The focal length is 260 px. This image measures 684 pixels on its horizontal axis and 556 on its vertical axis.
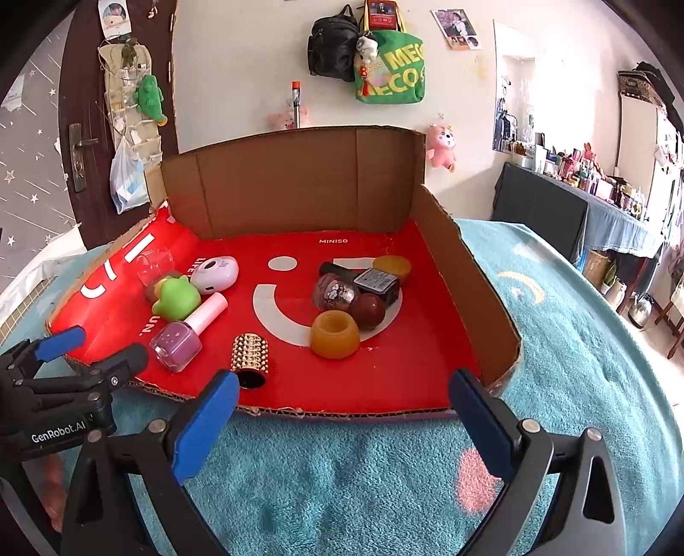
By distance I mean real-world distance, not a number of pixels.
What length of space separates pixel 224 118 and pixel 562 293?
149.4 cm

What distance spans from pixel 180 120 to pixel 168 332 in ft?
4.874

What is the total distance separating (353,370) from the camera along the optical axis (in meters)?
0.173

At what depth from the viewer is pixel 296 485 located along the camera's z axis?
4.42 inches

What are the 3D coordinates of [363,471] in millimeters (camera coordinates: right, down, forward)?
(11, 94, 119)

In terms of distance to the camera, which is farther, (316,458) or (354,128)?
(354,128)

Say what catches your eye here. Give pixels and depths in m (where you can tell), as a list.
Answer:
- door (87,107)
- cluttered shelf (599,180)
- green toy (175,297): 0.189 m
- cardboard tray (465,282): 0.159 m
- purple nail polish bottle (179,342): 0.165 m
- teal fuzzy blanket (576,324)

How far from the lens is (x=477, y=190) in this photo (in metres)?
1.289

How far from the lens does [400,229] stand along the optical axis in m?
0.330

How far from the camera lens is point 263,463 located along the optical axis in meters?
0.122

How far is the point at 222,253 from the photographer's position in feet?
1.021

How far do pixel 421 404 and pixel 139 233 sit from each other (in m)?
0.360

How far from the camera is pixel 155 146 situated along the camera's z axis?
84.1cm

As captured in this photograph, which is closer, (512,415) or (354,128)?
(512,415)

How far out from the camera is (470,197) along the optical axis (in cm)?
132.3

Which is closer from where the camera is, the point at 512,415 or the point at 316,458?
the point at 512,415

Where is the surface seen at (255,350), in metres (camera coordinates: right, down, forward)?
(-0.055, 0.034, 0.157)

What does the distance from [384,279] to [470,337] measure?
0.299 feet
